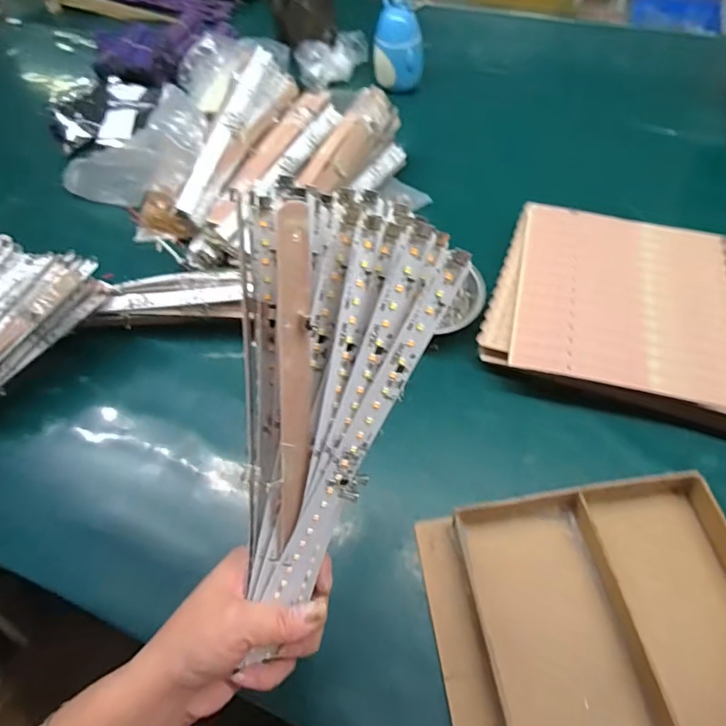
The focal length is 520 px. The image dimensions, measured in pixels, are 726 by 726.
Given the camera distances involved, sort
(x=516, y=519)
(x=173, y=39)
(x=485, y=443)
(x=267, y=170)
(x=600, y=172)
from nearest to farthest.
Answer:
(x=516, y=519) → (x=485, y=443) → (x=267, y=170) → (x=600, y=172) → (x=173, y=39)

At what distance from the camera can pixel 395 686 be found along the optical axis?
1.419 ft

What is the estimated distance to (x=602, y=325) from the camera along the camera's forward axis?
54.6 centimetres

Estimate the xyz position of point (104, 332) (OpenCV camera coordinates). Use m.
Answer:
(-0.297, -0.038, 0.607)

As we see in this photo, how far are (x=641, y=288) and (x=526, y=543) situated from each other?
30.7 centimetres

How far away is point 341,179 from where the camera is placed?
648 mm

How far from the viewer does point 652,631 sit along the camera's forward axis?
0.478 m

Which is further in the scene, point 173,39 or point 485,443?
point 173,39

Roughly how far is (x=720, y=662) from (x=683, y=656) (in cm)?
2.7

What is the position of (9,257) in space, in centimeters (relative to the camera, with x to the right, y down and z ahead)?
(-40.7, -12.4, 60.1)

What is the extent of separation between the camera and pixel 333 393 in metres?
0.284

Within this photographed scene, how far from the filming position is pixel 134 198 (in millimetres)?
764

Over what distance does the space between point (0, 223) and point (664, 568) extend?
0.888m

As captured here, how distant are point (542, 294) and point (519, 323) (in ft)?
0.154

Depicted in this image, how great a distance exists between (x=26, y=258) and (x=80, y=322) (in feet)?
0.374

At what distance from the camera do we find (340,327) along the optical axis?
10.54 inches

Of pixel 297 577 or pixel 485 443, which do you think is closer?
pixel 297 577

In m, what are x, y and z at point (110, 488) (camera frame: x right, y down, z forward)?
(-0.250, 0.121, 0.536)

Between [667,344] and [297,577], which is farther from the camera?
[667,344]

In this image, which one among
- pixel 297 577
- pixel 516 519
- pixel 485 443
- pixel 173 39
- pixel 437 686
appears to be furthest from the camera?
pixel 173 39

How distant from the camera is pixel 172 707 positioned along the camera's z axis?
0.320m

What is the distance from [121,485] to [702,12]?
2797mm

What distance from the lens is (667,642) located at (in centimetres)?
46.9
